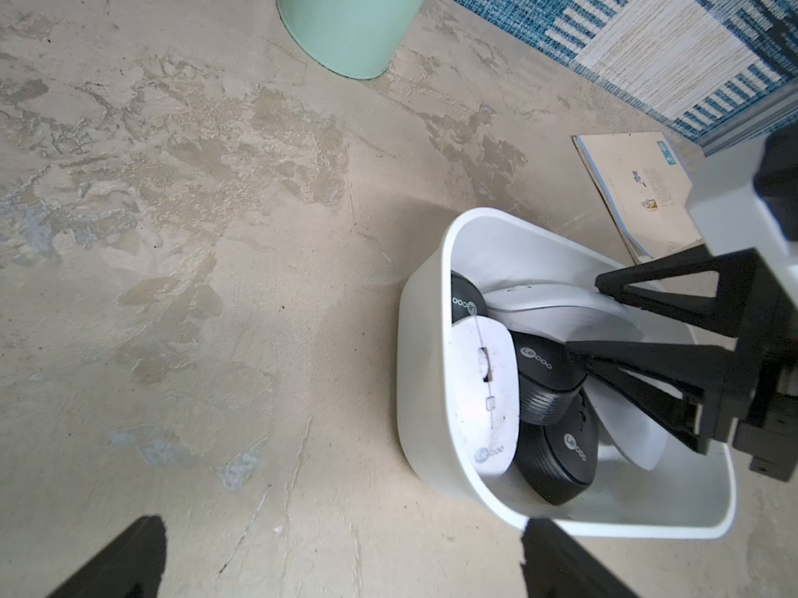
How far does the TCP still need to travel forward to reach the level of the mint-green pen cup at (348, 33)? About 272 millimeters along the axis.
